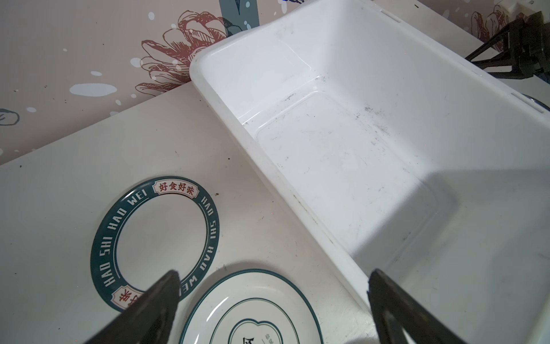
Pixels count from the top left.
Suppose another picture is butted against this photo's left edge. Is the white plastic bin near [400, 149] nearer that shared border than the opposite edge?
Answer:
no
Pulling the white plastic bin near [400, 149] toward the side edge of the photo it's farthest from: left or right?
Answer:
left
